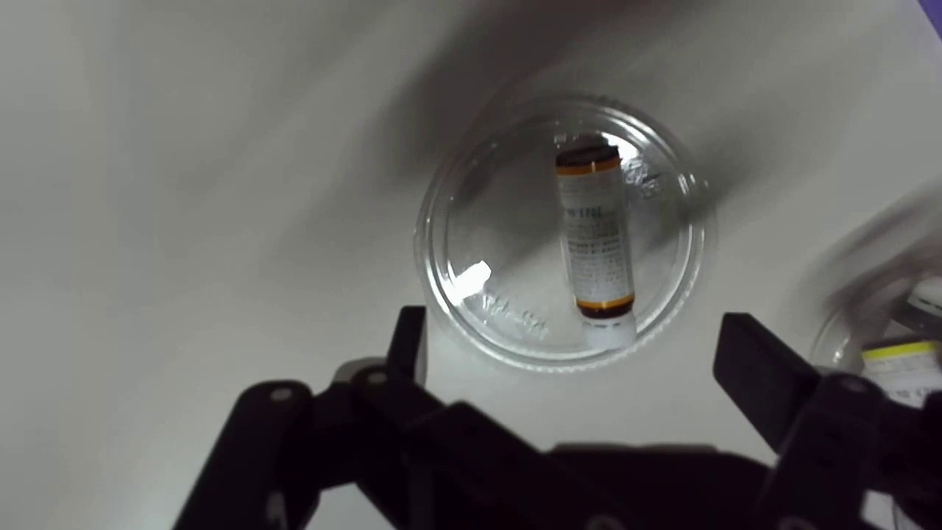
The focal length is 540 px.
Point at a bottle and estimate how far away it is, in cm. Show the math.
Pixel: (596, 239)
Edge pixels: (584, 136), (607, 349)
Size in the image = √((607 - 584)² + (349 - 136)²) = 214 px
True size ≈ 8.9 cm
Distance = focal length · true size / size in the image = 540 · 8.9 / 214 = 22.5 cm
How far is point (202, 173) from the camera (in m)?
0.232
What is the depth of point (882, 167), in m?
0.214
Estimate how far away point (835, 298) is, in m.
0.232
